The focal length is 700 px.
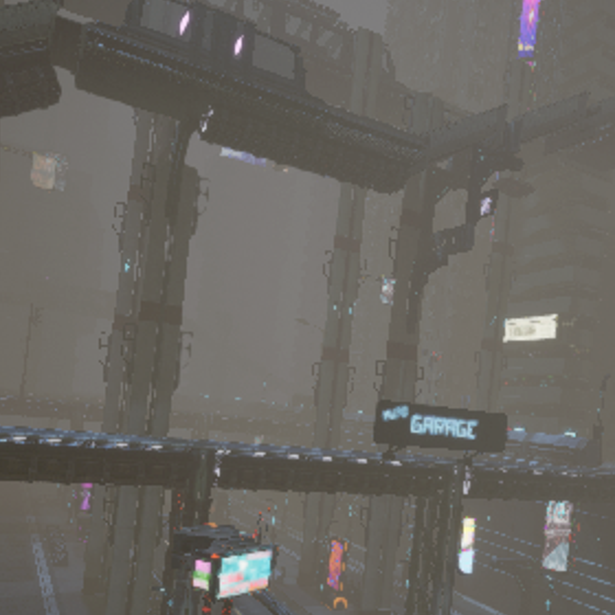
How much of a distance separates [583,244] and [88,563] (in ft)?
167

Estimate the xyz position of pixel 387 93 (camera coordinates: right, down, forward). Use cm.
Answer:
(741, -1787, 6271)

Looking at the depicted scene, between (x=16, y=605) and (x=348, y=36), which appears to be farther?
(x=348, y=36)

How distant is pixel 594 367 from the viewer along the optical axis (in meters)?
66.0

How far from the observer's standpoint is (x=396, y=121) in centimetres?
6711

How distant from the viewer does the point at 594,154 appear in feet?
193

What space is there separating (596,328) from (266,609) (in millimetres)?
47043

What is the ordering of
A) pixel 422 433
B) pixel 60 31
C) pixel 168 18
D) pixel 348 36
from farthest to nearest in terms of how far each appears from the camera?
1. pixel 348 36
2. pixel 168 18
3. pixel 60 31
4. pixel 422 433

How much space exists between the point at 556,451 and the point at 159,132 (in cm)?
3607

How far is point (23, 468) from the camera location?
96.8ft

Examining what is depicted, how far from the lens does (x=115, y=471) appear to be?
99.8 feet

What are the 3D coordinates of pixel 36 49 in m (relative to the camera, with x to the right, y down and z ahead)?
(-11.56, -11.12, 35.93)

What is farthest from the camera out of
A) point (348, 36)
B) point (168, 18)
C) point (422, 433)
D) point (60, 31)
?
point (348, 36)

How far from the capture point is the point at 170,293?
42.2 m

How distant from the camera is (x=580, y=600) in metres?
42.5

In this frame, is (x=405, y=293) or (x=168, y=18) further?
(x=168, y=18)

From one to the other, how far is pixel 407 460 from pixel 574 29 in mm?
58431

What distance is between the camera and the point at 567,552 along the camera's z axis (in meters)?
45.0

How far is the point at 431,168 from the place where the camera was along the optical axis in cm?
4827

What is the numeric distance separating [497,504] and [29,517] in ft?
162

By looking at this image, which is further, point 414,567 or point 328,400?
point 328,400

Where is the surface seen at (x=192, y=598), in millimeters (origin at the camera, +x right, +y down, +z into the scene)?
(-4995, 13113, 31305)

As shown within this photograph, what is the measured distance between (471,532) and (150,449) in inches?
689
